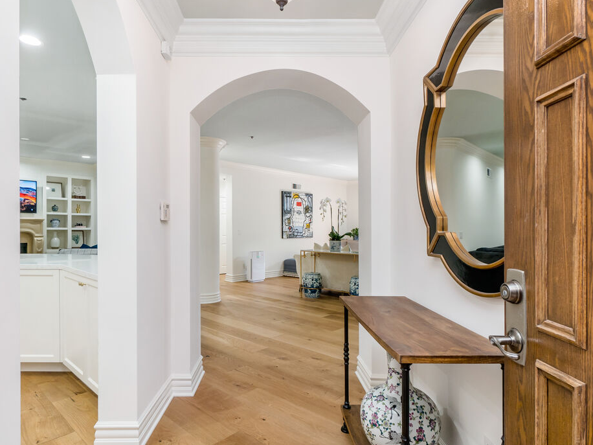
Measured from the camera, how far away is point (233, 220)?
23.9ft

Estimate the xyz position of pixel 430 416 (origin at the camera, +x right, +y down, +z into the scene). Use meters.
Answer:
(0.58, 0.84, 1.46)

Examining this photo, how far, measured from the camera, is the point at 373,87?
235 cm

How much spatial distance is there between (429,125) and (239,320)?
329cm

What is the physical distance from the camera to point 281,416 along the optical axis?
2.02m

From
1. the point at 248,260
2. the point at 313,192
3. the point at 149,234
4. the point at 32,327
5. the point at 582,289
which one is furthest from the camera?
the point at 313,192

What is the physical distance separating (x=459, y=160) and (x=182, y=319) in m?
1.93

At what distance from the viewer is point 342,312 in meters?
4.50

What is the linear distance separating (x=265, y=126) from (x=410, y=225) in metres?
3.13

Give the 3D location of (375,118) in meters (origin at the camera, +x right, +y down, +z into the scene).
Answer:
(0.55, -0.71, 2.34)

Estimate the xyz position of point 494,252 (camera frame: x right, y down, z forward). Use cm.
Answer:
(71, 11, 120)

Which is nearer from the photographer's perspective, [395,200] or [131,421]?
[131,421]

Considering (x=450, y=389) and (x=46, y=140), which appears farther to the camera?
(x=46, y=140)

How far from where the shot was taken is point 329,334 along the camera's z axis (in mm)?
3586

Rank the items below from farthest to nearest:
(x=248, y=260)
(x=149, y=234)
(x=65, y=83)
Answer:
(x=248, y=260), (x=65, y=83), (x=149, y=234)

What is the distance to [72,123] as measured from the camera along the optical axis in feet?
15.4

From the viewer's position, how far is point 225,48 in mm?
2325

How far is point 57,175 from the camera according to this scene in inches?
271

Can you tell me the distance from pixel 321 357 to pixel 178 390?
121 centimetres

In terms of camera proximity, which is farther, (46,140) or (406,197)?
(46,140)

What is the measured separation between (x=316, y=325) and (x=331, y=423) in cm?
198

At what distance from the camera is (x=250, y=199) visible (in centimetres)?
760

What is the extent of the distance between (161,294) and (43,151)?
5833mm
